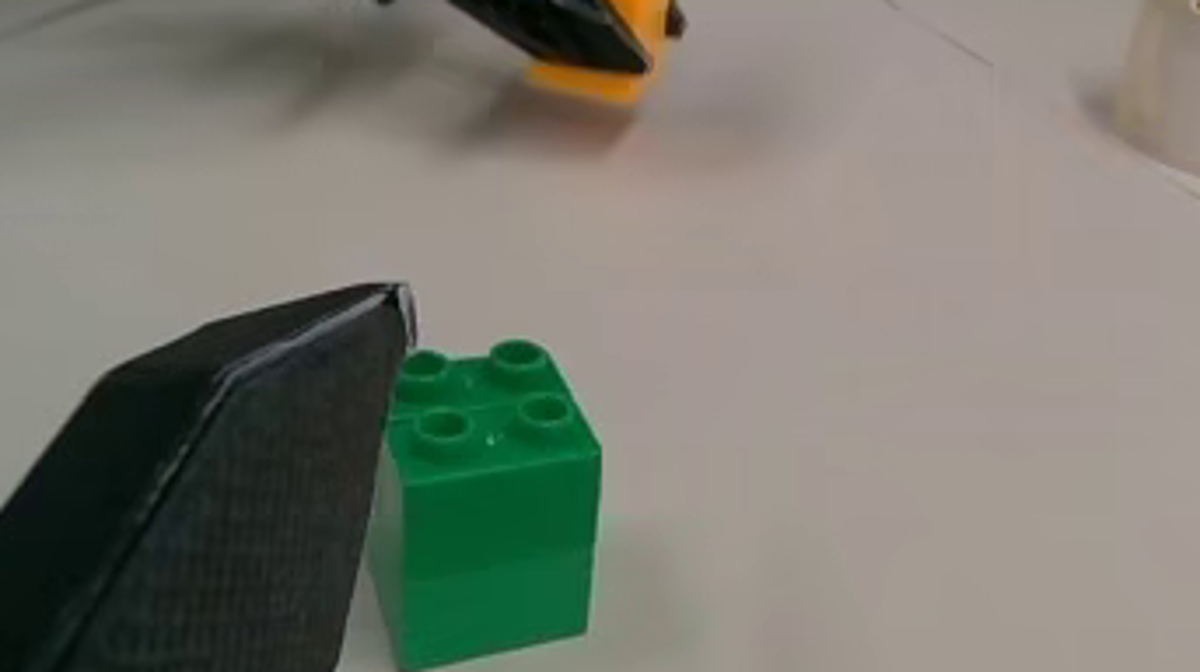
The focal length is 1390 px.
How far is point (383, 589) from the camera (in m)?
0.224
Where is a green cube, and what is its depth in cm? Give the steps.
Position in the image: (488, 523)
Endpoints: (486, 358), (486, 652)
Size in the image = 652 - 358 = 294 px
Physical size ~ 4.7 cm
Depth = focal length * physical size / size in the image = 1390 * 4.7 / 294 = 22.2 cm
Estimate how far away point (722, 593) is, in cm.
24.5
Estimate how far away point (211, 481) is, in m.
0.069
